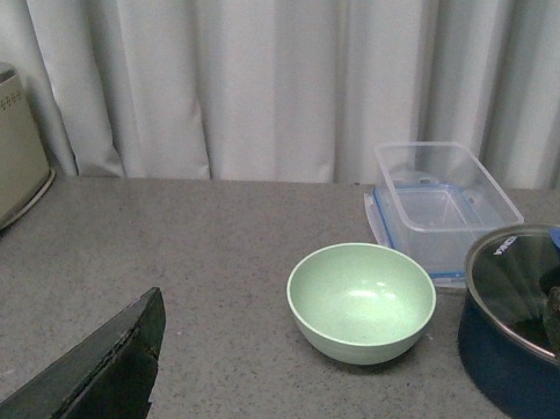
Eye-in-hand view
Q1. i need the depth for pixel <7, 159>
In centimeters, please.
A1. 63 centimeters

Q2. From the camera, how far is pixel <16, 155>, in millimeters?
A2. 649 millimeters

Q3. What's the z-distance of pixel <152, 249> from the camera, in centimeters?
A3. 59 centimeters

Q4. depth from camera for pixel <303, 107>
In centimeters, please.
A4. 64 centimeters

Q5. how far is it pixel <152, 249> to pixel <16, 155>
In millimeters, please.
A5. 245 millimeters

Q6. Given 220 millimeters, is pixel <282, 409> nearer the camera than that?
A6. no

